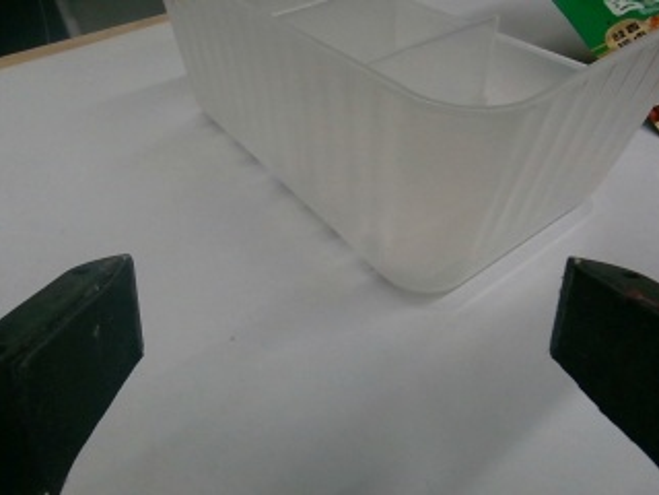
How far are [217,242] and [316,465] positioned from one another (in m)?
0.110

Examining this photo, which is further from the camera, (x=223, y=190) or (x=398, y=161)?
(x=223, y=190)

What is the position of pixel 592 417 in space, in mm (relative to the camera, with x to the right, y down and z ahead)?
(89, 58, 156)

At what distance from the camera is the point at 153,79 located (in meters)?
0.327

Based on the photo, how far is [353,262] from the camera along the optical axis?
202 millimetres

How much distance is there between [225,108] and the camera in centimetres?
24.4

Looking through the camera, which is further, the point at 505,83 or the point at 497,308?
the point at 505,83

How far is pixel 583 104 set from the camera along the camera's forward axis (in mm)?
141

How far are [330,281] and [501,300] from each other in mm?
71

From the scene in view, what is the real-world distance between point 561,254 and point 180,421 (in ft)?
0.574

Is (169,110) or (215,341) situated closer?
(215,341)

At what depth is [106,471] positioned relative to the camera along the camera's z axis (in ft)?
0.455

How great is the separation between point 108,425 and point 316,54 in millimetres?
145

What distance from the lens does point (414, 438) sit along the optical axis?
14.9 centimetres

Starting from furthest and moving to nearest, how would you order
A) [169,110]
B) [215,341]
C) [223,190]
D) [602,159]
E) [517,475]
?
1. [169,110]
2. [223,190]
3. [602,159]
4. [215,341]
5. [517,475]

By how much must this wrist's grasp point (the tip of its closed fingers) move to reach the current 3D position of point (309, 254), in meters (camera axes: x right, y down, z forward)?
(-0.013, -0.003, 0.092)

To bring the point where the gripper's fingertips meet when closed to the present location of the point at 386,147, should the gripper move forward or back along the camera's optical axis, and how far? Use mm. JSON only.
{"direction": "forward", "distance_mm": 31}

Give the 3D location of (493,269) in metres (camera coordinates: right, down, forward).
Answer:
(0.072, 0.010, 0.201)

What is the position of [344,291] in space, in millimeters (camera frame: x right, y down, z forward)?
(6, 19, 191)

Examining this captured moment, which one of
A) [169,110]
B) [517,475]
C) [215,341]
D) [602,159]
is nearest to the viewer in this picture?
[517,475]

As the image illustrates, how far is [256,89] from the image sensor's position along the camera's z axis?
0.659ft

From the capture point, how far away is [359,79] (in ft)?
0.450

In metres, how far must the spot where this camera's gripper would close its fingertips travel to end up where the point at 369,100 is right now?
0.059

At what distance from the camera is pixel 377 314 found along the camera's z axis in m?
0.183

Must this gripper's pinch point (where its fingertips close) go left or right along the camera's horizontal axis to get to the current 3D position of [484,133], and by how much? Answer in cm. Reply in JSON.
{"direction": "right", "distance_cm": 3.9}

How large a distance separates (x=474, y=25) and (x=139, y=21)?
33.4cm

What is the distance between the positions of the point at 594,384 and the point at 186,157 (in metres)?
0.231
